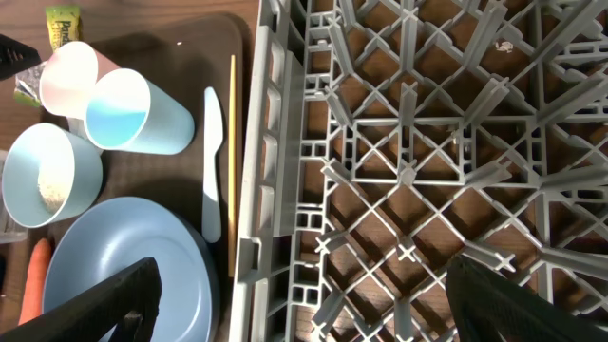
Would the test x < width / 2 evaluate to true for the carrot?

Yes

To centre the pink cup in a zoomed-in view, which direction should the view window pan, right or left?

Left

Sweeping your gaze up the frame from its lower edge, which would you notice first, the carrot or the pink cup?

The carrot

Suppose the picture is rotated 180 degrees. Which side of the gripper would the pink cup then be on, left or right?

Right

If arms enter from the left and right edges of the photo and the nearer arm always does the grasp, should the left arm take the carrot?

Yes

